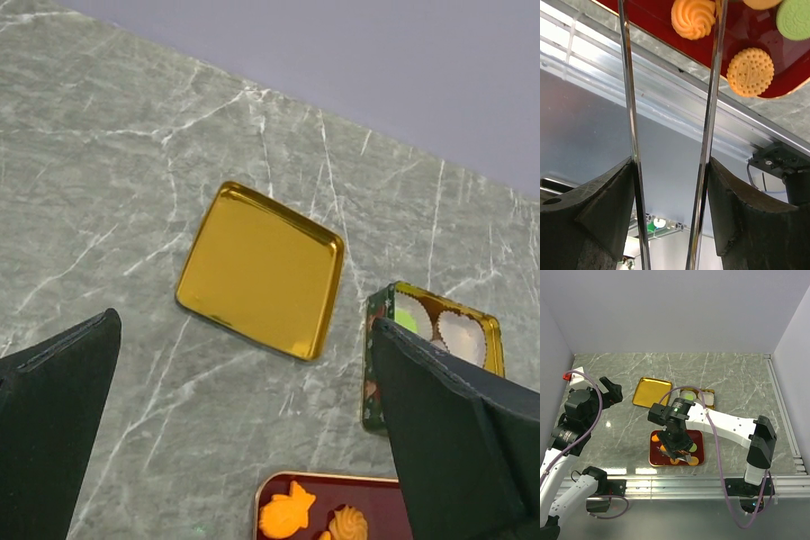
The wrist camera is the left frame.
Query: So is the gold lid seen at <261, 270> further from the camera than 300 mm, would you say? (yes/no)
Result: yes
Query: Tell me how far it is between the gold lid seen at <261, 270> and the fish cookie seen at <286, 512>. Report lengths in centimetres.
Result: Somewhere around 24.9 cm.
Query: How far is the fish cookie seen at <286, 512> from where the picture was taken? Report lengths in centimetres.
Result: About 39.9 cm from the camera.
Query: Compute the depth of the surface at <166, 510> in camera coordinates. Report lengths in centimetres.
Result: The camera is 37.6 cm from the surface at <166, 510>.
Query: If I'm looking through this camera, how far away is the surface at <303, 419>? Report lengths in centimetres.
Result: Roughly 46.2 cm from the viewpoint.
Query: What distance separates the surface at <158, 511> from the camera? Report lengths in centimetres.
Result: 37.3 cm or so.
